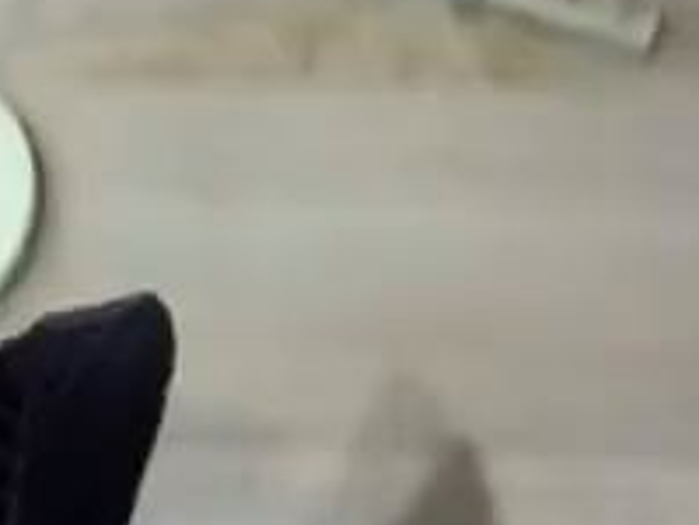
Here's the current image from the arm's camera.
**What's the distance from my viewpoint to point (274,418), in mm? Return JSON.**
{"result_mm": 439}

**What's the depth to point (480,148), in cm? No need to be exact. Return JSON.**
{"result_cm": 46}

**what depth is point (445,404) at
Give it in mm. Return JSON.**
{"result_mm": 434}

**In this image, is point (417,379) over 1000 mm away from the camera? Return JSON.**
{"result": false}

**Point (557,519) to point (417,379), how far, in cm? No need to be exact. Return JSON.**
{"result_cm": 7}

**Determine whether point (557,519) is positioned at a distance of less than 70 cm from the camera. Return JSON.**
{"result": true}

